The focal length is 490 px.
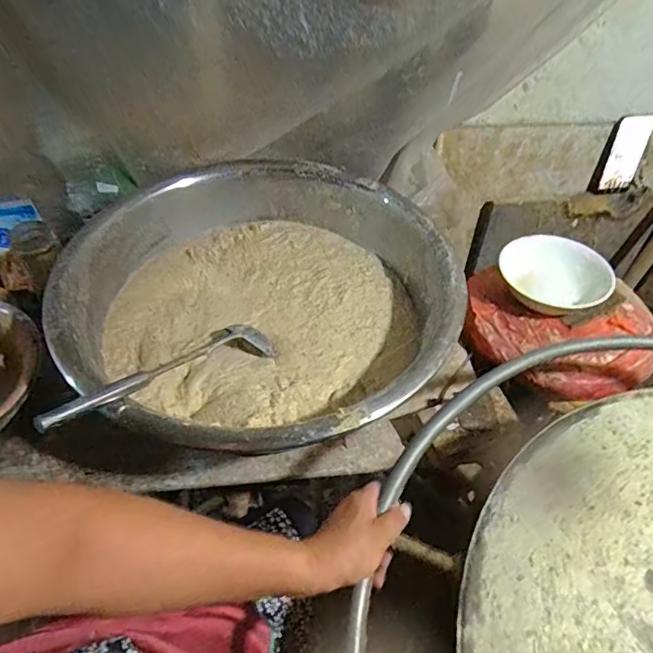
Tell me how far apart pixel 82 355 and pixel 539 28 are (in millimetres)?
876

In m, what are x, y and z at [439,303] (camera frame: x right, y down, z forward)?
(0.168, -0.034, 0.722)

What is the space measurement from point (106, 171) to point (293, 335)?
53.8 centimetres

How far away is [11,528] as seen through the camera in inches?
11.46

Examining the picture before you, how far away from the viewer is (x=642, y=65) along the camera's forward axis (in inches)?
35.17

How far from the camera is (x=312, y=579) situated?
1.366 feet

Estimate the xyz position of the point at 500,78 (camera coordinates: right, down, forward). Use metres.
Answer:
(0.297, -0.425, 0.834)

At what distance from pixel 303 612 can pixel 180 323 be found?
1.516 feet

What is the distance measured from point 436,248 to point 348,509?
18.63 inches

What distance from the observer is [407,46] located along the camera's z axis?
81.6 centimetres

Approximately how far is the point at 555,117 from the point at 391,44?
382 mm

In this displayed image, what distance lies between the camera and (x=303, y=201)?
37.99 inches

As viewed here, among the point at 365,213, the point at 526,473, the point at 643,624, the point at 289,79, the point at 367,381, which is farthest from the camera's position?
the point at 365,213

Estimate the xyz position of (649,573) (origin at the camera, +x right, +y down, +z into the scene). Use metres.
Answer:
(0.287, 0.219, 0.432)

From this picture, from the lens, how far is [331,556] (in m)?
0.43

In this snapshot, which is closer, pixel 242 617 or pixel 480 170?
pixel 242 617

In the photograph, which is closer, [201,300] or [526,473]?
[526,473]

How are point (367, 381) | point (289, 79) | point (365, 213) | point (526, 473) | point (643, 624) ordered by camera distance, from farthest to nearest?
point (365, 213) → point (289, 79) → point (367, 381) → point (526, 473) → point (643, 624)

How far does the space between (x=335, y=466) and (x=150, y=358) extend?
319 mm

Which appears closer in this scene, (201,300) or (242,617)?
(242,617)

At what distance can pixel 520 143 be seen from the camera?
0.98 m

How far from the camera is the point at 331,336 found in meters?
0.78

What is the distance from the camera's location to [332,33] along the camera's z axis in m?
0.77
